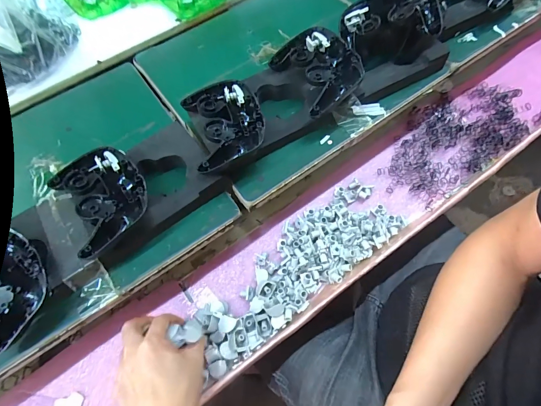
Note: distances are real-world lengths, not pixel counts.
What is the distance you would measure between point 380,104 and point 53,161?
20.21 inches

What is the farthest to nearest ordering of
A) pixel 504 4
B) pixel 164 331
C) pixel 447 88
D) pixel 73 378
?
pixel 447 88, pixel 504 4, pixel 73 378, pixel 164 331

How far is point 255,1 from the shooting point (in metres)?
0.63

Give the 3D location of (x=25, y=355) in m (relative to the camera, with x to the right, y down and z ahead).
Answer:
(-0.282, 0.175, 0.356)

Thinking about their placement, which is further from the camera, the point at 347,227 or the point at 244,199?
the point at 347,227

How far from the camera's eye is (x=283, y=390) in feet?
1.51

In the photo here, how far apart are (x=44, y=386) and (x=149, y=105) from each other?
0.44 metres

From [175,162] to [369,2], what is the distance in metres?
0.38

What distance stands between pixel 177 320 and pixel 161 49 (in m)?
0.48

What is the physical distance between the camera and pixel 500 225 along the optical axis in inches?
13.19

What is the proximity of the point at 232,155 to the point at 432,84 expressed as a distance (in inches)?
13.36

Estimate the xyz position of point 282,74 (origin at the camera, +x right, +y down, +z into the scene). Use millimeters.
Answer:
(19, -198, 478)

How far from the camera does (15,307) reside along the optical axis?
0.34 metres

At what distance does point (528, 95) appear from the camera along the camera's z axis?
56.8cm

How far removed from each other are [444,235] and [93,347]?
1.905ft

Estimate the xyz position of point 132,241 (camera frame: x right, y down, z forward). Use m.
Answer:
(-0.174, 0.048, 0.391)

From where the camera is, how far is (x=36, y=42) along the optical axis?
52.2 cm

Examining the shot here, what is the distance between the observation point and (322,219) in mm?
488

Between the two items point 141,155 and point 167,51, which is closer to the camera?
point 141,155

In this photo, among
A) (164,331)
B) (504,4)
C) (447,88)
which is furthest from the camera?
(447,88)

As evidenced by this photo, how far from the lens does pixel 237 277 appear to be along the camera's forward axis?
47.2cm

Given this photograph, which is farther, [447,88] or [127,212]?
[447,88]

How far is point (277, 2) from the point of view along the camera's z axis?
2.114ft
